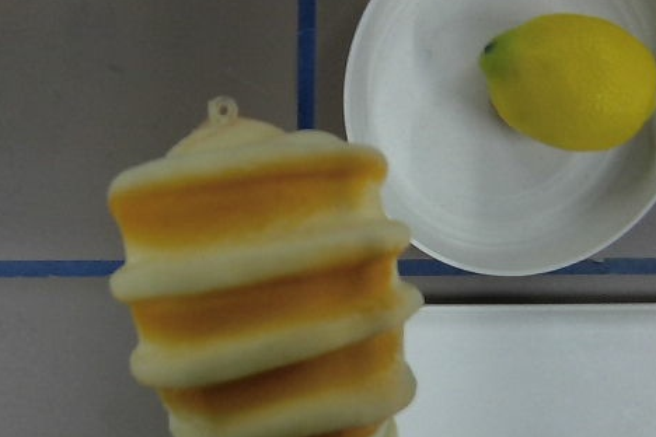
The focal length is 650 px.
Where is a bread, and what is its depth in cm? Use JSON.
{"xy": [260, 285], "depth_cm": 12.3}
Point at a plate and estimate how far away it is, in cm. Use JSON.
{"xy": [494, 203], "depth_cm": 38.1}
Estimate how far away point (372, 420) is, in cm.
13.0
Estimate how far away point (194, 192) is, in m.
0.123
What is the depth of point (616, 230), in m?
0.369
